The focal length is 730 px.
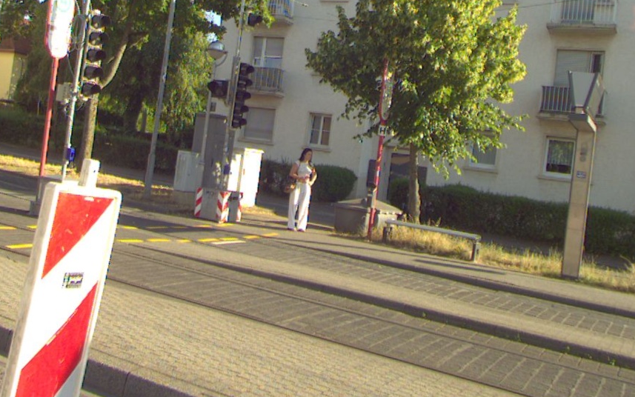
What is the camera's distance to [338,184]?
26379mm

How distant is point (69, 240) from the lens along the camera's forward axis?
32.3ft

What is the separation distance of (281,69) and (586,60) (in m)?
11.5

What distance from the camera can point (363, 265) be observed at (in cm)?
1241

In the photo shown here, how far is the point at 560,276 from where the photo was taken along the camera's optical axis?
13.8 m

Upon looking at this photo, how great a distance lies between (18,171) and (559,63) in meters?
17.9

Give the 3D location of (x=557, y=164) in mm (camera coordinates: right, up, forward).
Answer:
(8154, 1177, 25967)

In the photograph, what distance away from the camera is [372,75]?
15.3 meters

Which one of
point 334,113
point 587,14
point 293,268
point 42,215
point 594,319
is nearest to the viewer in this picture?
point 293,268

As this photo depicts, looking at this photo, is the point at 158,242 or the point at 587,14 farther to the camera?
the point at 587,14

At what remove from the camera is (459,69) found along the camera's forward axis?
14603 mm

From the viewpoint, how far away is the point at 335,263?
40.3 ft

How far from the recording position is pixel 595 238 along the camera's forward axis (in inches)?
828

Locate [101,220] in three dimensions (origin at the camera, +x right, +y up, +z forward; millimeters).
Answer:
(-3868, -385, 12807)

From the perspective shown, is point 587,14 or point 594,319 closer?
point 594,319

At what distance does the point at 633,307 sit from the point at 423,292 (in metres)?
3.35

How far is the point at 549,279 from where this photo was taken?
13464 mm

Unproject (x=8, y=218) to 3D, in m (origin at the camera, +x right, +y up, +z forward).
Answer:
(-4.78, -0.31, 10.97)

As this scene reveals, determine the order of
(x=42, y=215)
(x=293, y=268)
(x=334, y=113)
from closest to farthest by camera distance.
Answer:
1. (x=293, y=268)
2. (x=42, y=215)
3. (x=334, y=113)

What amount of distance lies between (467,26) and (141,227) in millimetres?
6986

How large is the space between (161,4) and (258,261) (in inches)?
406

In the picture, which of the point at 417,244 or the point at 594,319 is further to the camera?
the point at 417,244

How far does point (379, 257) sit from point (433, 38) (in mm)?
4194
